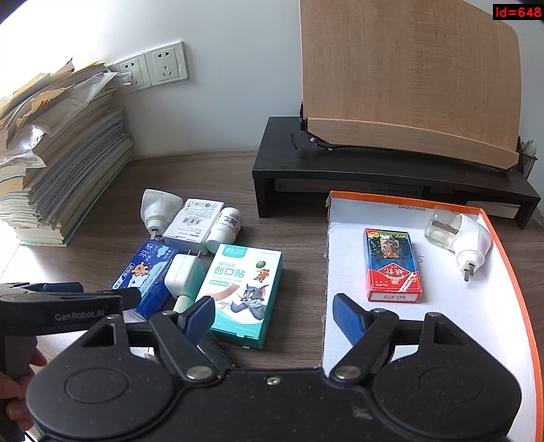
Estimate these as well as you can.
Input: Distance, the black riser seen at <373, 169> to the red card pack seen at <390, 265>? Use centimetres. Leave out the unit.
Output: 11.8
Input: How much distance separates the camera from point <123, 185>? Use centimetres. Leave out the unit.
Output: 44.5
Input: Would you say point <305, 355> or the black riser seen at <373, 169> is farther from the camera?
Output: black riser seen at <373, 169>
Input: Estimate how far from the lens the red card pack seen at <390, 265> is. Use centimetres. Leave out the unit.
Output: 25.0
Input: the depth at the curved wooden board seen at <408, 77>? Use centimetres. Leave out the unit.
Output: 25.6
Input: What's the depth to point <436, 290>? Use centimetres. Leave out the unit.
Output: 24.0
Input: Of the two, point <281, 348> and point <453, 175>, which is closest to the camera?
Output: point <281, 348>
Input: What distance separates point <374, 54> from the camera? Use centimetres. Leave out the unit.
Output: 24.8
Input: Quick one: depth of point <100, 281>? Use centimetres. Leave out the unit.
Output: 28.2
